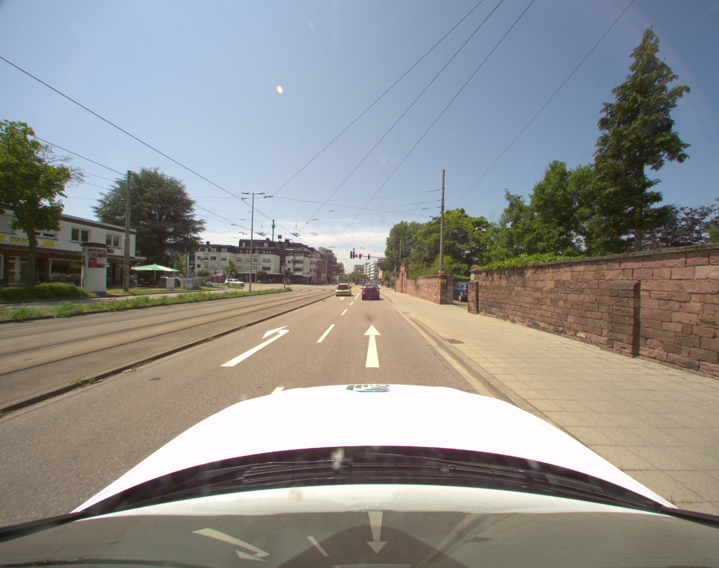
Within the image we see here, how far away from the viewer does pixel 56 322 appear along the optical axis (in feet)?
29.3

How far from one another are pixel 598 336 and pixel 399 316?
715 centimetres

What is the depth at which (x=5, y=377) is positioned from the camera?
4158 mm

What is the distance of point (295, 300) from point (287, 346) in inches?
605

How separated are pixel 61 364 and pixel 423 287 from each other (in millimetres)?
21428

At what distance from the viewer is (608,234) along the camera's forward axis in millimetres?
11761

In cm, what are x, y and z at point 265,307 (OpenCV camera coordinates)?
(-579, 145, 1579)

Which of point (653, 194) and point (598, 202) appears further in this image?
point (598, 202)

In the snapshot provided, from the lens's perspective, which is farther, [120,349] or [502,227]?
[502,227]

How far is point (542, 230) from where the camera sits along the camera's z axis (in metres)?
31.1

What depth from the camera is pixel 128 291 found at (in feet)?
79.0

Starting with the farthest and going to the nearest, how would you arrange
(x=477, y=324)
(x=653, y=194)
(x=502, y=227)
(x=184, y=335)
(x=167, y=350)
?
1. (x=502, y=227)
2. (x=653, y=194)
3. (x=477, y=324)
4. (x=184, y=335)
5. (x=167, y=350)

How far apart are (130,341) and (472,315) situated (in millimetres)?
11442

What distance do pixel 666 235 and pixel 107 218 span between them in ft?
285

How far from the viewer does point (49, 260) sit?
84.0 feet

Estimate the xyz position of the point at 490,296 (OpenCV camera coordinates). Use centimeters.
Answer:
(527, 56, 1123)

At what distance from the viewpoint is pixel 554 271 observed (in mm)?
7384

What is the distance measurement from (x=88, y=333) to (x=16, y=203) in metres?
16.1

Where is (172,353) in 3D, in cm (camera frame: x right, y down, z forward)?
(-420, 153, 589)

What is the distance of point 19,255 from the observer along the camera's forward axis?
23.4 meters

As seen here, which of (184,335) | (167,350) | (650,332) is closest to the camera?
(650,332)

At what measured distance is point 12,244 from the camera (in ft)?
70.5

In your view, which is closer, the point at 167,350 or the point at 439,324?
the point at 167,350
